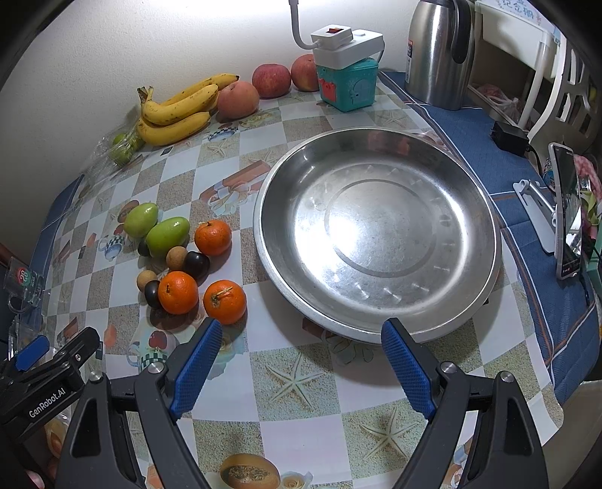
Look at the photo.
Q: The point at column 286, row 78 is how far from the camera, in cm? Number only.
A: 32.5
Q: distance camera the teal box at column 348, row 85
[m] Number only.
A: 0.258
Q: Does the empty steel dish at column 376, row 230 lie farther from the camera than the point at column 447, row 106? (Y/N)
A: N
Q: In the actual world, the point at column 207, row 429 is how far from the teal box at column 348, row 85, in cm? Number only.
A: 44.2
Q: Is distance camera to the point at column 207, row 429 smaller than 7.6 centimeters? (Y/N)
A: N
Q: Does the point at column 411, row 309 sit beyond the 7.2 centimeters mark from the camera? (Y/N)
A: Y
